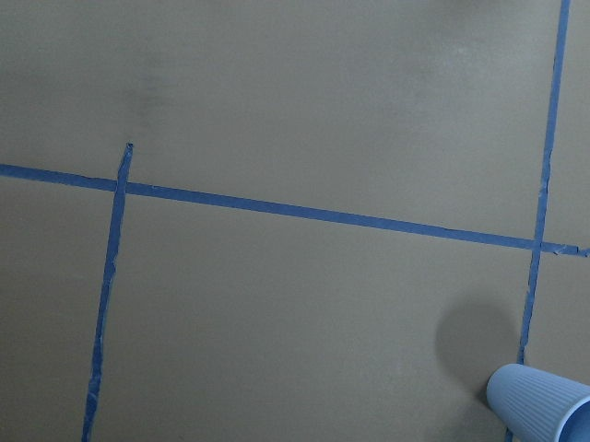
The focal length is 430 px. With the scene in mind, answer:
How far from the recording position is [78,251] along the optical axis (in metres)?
0.36

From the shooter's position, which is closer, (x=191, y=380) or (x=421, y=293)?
(x=191, y=380)

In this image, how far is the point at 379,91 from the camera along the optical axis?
401 mm

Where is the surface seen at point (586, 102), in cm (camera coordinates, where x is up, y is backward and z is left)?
(12.4, -43.7, -29.8)

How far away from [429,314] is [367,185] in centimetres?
13.8

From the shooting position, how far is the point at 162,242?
0.37 metres

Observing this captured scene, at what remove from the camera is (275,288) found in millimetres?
389

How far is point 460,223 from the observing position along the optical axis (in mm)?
417

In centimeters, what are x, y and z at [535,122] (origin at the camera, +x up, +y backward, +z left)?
(10.1, -42.8, -24.0)

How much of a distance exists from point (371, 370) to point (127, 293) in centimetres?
23.2

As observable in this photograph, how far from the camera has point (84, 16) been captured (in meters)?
0.36

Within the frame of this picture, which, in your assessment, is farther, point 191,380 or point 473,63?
point 473,63

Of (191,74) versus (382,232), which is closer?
(191,74)

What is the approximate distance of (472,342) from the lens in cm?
42.1

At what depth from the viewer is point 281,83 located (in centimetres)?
38.7

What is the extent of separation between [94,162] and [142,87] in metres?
0.08

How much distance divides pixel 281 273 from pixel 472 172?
0.21 m

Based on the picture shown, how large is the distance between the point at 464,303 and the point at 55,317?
0.37m

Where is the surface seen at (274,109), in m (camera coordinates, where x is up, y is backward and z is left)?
(0.103, -0.386, 0.019)

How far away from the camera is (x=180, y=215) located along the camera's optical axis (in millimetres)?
375

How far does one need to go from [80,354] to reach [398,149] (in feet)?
1.10
